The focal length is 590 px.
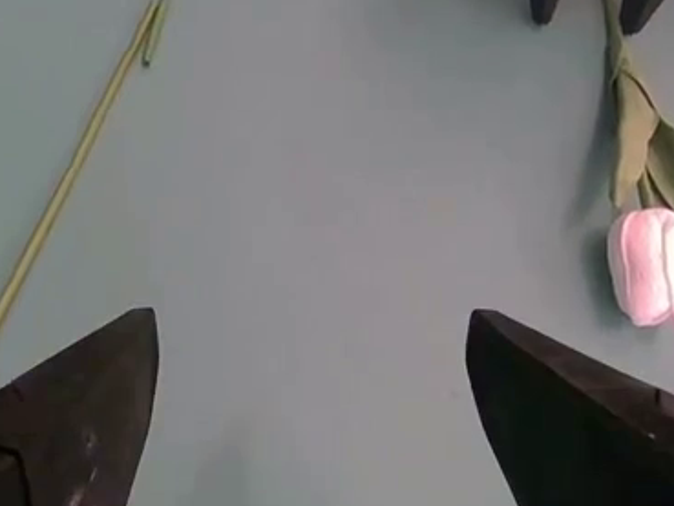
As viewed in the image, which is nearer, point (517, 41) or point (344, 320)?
point (344, 320)

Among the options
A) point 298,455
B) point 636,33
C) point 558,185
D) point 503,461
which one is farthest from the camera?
point 636,33

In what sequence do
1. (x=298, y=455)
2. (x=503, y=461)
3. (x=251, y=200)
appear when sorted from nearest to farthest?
1. (x=503, y=461)
2. (x=298, y=455)
3. (x=251, y=200)

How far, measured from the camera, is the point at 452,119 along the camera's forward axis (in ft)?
0.90

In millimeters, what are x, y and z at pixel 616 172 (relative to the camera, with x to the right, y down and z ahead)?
(120, -35, 274)

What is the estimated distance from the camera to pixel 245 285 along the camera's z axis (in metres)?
0.23

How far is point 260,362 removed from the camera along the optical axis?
0.22 meters

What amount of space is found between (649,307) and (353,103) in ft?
0.47

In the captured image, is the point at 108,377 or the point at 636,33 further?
the point at 636,33

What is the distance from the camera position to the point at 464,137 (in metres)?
0.27

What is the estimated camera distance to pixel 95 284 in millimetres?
214

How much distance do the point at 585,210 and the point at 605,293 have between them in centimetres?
3.7

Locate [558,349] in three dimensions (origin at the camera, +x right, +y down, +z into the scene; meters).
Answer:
(0.032, 0.014, 0.094)

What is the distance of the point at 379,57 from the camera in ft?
0.92

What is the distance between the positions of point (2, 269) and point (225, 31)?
5.66 inches

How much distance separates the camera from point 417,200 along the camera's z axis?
0.26 metres

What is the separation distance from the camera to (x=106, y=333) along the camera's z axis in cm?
8.9

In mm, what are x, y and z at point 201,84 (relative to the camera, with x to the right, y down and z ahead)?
(-60, -74, 254)

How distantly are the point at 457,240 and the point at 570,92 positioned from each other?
0.10 meters

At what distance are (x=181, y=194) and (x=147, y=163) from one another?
2.0 centimetres

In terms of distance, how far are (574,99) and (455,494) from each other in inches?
7.43

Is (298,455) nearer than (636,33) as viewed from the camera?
Yes

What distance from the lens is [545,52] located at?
0.987 feet
